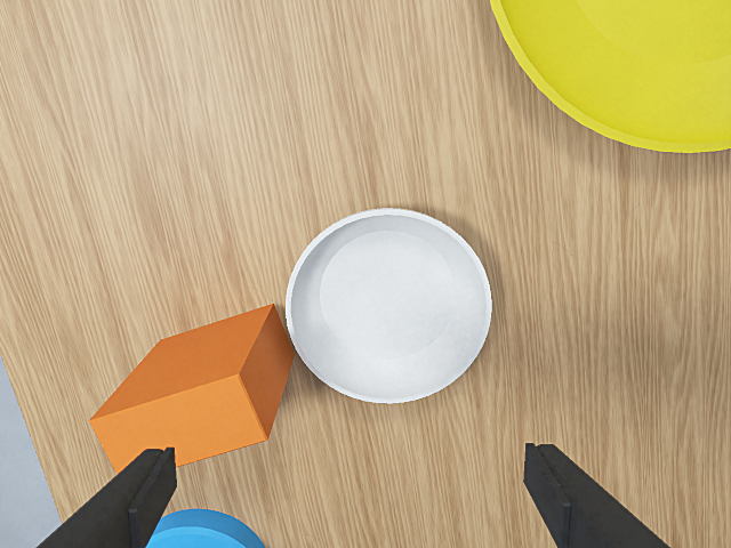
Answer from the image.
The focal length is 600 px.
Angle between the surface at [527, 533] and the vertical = 90 degrees
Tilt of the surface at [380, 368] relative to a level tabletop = 40 degrees
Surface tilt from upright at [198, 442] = 90 degrees
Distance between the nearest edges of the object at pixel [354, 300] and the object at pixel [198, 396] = 0.4 in
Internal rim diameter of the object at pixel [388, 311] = 4.1 in
